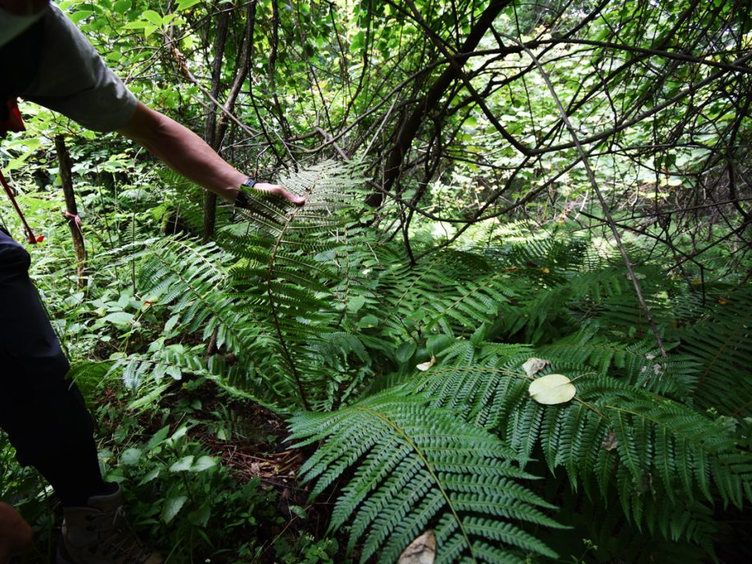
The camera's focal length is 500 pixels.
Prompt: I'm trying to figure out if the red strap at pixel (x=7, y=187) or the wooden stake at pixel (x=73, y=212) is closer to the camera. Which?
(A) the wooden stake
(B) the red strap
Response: (B)

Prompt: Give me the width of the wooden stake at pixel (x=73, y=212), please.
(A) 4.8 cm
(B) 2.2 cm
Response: (A)

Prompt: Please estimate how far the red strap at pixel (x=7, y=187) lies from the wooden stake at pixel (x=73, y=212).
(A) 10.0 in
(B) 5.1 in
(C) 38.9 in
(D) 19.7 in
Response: (C)

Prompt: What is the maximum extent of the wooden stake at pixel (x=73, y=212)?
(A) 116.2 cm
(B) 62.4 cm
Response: (B)

